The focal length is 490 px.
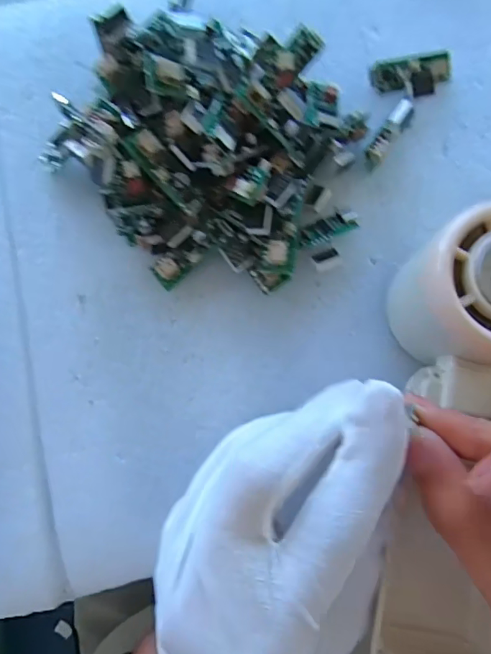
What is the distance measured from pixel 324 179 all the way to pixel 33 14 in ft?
0.539

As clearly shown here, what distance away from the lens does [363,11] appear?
246 mm

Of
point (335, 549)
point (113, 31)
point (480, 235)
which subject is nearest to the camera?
point (335, 549)

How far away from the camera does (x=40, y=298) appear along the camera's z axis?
216 millimetres

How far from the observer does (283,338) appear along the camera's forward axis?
0.705ft

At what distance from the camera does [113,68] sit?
0.200m

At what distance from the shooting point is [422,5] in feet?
0.808

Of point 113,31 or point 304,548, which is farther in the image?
point 113,31

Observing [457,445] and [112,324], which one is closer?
[457,445]

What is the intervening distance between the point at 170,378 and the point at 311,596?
0.105 m

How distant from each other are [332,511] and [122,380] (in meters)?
0.109

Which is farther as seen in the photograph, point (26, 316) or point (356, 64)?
point (356, 64)

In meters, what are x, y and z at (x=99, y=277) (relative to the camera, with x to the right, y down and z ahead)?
(-0.065, -0.022, 0.219)

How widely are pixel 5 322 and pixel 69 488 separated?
77mm

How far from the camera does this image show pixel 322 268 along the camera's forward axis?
21.3 centimetres

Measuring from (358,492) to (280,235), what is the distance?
10.8 centimetres

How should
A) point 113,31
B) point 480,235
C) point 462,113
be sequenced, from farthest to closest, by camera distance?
point 462,113
point 113,31
point 480,235

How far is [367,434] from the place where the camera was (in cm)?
15.1

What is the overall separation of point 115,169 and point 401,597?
0.201 metres

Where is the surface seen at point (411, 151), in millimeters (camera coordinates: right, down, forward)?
(78, -82, 230)

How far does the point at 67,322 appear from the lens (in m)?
0.215

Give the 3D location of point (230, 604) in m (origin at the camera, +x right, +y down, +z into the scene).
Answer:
(-0.004, 0.079, 0.139)

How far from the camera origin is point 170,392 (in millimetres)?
213
